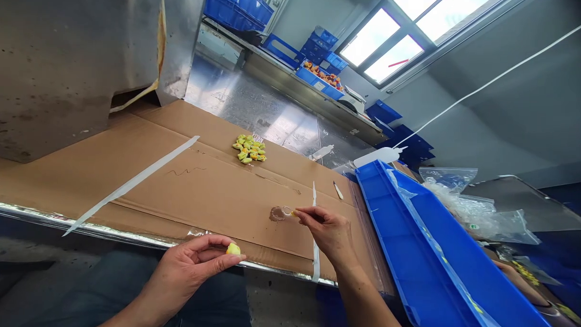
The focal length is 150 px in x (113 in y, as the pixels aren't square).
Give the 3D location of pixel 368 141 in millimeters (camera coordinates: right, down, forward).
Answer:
(680, -267, 1513)

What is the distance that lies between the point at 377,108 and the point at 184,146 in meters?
3.662

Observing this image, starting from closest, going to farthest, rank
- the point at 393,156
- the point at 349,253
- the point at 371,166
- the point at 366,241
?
the point at 349,253, the point at 366,241, the point at 371,166, the point at 393,156

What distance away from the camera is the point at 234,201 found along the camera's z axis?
0.910 ft

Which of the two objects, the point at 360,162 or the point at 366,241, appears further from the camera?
the point at 360,162

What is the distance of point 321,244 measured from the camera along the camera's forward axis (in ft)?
0.787

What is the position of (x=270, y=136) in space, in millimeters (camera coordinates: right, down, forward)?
(-78, -129, 542)

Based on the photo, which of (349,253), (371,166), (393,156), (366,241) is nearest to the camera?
(349,253)

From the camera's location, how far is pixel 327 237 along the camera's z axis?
0.238 m

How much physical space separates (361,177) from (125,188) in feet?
2.462

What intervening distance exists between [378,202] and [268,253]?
0.467 m

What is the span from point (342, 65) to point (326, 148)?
8.406 feet

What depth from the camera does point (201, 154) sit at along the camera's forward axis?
1.003 ft

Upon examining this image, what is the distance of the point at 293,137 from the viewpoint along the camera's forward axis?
0.643 m

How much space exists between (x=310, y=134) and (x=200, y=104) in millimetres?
500

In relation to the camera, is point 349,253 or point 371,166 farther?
point 371,166

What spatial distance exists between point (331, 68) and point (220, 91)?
1.873 meters

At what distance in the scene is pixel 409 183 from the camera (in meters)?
0.828

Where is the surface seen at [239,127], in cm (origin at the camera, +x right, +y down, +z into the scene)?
(-17.1, -15.8, 47.6)

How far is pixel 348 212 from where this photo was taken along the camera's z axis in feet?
1.632

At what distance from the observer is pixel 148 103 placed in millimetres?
307

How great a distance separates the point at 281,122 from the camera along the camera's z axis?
0.677 m
